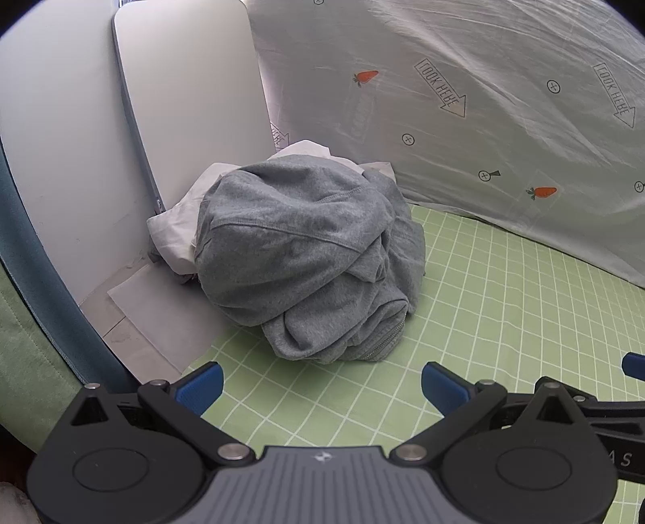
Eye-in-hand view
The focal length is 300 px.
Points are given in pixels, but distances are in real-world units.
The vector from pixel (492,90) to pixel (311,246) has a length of 51.4 centimeters.
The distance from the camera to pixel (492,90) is 42.4 centimeters.
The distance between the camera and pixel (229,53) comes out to 55.3 centimeters.
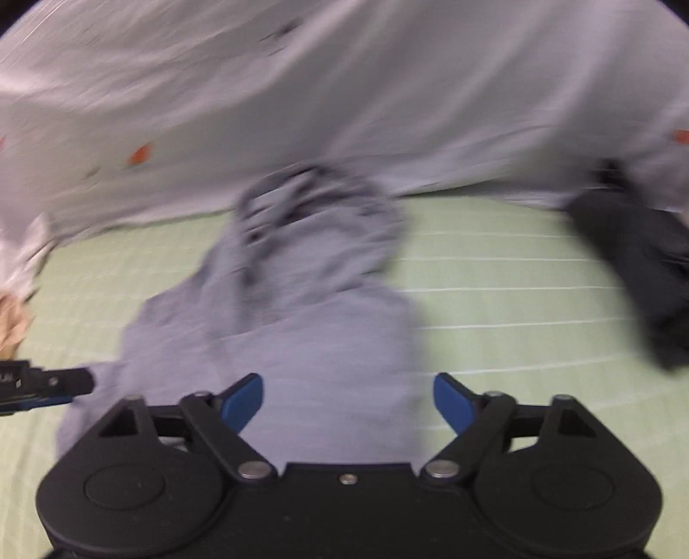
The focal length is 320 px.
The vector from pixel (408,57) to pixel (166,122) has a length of 33.8 centimeters.
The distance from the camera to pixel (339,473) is 5.6 centimeters.
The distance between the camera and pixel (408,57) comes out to 29.4 centimeters.
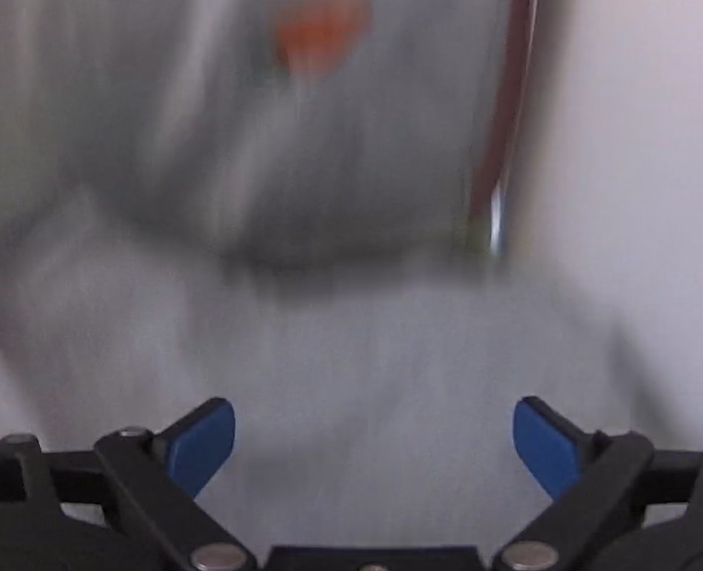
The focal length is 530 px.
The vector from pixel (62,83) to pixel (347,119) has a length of 15.5 centimeters.
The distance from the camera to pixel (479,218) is 37.0 centimeters.
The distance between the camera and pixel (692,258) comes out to 19.8 centimeters.
